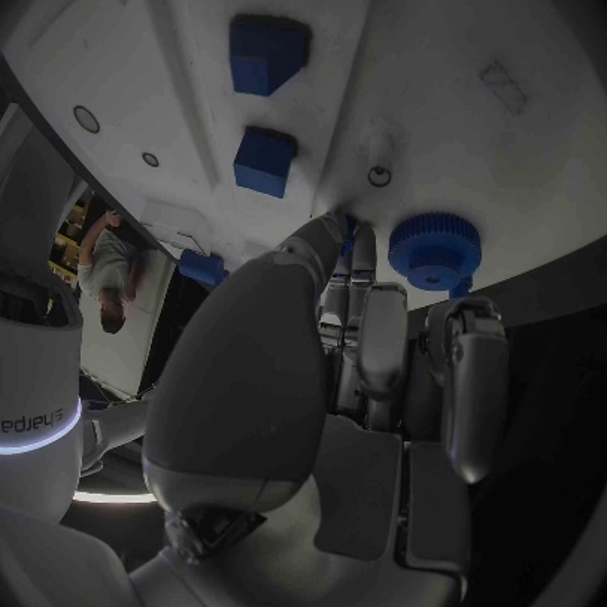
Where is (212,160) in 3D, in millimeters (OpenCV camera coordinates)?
(-54, -68, 102)

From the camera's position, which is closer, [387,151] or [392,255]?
[387,151]

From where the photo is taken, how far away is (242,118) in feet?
0.22

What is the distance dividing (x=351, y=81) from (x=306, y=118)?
2.0 centimetres

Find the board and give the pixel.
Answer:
(500,26)

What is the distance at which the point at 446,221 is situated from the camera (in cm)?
9.0

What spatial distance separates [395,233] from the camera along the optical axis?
11.8cm

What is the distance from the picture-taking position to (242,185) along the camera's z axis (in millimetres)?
78

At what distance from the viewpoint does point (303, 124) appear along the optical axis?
0.215 ft

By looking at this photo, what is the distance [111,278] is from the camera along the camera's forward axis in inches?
36.06

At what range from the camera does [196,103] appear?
0.07 metres

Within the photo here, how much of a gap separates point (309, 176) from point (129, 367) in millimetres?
2287

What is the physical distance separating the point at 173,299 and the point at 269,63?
198.1 centimetres

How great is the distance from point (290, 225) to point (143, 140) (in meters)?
0.11

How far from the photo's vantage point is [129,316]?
1.50 meters

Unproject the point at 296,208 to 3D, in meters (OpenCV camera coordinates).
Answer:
(-0.004, -0.047, 0.120)

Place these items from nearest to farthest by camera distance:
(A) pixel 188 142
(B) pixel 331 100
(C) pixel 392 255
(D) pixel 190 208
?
(B) pixel 331 100 → (A) pixel 188 142 → (C) pixel 392 255 → (D) pixel 190 208

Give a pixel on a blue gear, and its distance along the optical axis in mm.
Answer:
(434,249), 102 mm
